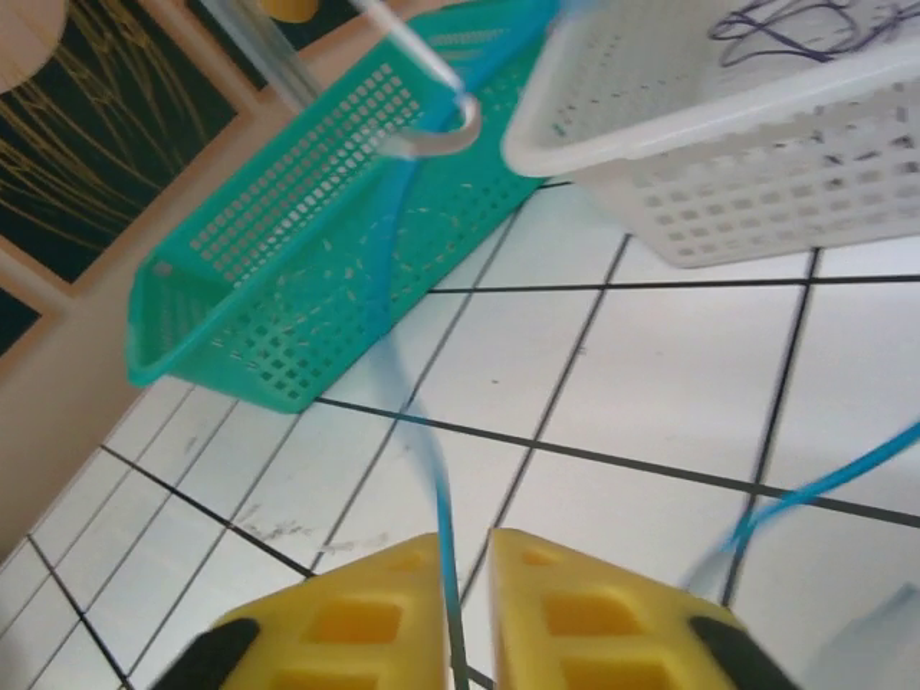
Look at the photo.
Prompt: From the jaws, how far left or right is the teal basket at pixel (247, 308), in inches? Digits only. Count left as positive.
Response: +5.0

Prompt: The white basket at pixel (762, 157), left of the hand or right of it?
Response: right

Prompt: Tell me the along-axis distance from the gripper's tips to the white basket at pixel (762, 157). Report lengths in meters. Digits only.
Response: 0.140

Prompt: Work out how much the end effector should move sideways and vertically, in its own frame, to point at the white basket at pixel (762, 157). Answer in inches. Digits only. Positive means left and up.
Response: -4.1, +1.8

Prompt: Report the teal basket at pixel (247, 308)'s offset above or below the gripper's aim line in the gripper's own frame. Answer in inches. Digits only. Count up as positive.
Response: -2.1

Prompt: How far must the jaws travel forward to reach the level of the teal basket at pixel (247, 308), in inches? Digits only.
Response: 9.4

